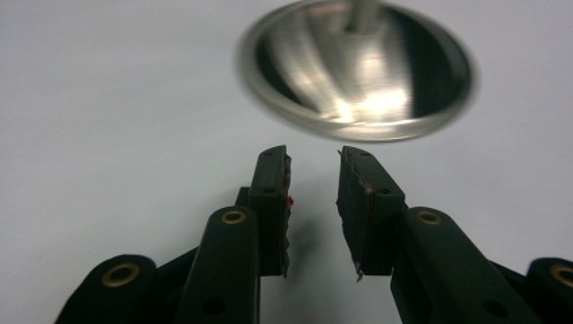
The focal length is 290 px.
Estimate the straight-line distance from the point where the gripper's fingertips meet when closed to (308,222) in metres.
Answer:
0.019

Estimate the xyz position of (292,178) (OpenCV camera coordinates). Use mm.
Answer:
(3, 8, 132)

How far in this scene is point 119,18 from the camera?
8.31 inches

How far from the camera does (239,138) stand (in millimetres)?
145

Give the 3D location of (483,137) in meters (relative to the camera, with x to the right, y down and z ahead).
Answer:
(0.099, -0.012, 0.146)

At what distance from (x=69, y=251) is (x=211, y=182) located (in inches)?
2.34

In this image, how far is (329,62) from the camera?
0.169 m

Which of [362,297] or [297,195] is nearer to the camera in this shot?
[362,297]

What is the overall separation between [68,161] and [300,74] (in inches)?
4.90

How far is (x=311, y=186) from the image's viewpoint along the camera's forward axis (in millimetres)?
129

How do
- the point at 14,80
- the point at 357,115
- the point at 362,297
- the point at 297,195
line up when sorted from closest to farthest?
the point at 362,297
the point at 297,195
the point at 357,115
the point at 14,80

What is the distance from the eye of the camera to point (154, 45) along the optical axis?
191 millimetres

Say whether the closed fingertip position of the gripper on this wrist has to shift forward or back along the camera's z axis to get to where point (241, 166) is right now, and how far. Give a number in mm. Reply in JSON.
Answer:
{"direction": "forward", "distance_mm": 23}

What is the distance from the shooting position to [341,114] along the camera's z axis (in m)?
0.150

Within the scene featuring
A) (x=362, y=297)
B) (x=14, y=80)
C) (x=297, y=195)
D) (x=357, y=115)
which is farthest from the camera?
(x=14, y=80)

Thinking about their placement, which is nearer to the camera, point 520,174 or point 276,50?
point 520,174

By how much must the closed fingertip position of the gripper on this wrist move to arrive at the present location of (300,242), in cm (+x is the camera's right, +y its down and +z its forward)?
(-0.5, 2.5, 0.2)

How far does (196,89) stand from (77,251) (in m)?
0.097

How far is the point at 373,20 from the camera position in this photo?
161 millimetres

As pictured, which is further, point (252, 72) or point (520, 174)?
point (252, 72)

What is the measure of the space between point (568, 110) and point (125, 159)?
0.756 feet

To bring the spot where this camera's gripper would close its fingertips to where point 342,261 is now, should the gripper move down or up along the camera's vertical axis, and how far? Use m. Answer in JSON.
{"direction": "down", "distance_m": 0.031}

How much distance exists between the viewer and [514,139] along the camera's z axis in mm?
145

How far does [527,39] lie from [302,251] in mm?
212

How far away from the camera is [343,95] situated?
156 millimetres

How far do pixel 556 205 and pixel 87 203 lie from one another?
0.200m

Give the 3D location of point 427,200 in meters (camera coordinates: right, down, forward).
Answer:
(0.061, 0.017, 0.125)
